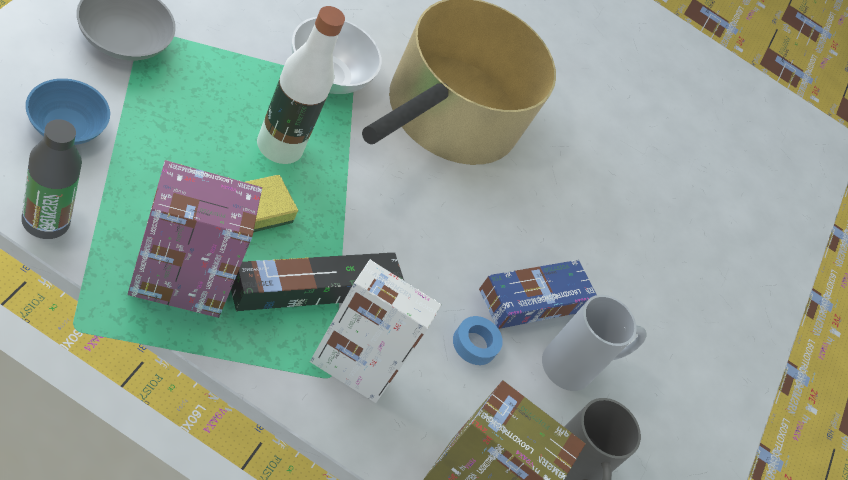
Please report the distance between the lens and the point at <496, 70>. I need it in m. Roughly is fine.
1.6 metres
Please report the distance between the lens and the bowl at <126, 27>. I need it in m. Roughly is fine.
1.4 metres
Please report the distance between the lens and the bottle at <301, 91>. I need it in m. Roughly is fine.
1.3 metres
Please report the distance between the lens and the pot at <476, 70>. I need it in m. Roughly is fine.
1.6 metres
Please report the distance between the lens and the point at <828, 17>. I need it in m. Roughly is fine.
3.7 metres
